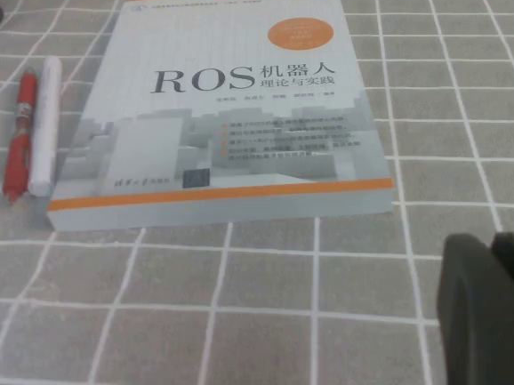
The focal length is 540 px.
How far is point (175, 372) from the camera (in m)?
0.234
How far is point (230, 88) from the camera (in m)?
0.365
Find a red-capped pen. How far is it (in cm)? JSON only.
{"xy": [16, 175], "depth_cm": 32.1}
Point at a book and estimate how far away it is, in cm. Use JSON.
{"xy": [228, 111], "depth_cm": 34.5}
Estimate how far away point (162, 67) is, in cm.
39.1
